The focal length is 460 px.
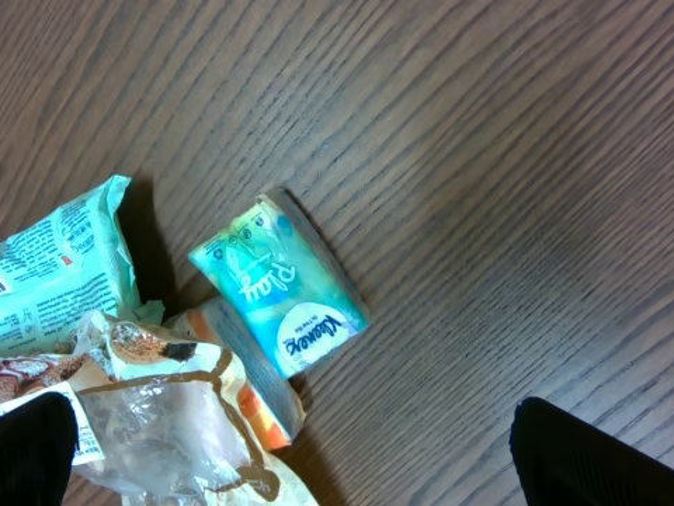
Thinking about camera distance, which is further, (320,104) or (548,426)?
(320,104)

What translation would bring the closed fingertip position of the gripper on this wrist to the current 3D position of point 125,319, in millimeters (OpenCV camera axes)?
(-80, -6, 90)

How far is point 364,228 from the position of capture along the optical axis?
0.716 ft

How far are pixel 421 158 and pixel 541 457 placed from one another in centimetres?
14.7

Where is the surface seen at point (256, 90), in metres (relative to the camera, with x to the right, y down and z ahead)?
(-0.038, -0.077, 0.212)

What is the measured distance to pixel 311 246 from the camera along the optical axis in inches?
7.78

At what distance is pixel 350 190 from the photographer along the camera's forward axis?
216 millimetres

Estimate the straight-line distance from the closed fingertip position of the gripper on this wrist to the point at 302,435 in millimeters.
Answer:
159

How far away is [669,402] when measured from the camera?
0.218 metres

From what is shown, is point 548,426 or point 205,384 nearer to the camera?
point 548,426

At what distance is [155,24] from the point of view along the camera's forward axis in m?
0.212

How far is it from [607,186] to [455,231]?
0.212 feet

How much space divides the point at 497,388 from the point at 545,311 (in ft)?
0.142

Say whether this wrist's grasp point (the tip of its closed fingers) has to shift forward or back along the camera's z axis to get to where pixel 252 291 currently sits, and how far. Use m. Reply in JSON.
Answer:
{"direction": "forward", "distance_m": 0.103}

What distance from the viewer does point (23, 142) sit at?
0.229 m

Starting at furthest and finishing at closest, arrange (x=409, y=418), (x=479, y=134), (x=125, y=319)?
1. (x=409, y=418)
2. (x=479, y=134)
3. (x=125, y=319)

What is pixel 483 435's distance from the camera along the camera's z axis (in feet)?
0.754

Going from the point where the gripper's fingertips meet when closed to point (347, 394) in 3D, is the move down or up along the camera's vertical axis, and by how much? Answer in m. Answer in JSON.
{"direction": "down", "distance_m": 0.037}

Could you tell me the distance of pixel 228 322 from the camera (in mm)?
208

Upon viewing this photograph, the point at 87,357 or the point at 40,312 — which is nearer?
the point at 87,357

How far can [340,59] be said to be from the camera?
0.206 meters

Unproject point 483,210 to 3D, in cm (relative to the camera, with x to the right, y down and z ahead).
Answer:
(6.5, -1.9, 21.1)

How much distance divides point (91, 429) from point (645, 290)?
0.251 meters

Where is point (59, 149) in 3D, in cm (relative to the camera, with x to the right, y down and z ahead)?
(-14.7, -5.5, 22.8)

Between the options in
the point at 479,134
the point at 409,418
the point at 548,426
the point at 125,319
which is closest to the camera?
the point at 548,426

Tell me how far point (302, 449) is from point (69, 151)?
20.0cm

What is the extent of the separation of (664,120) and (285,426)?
20.7 cm
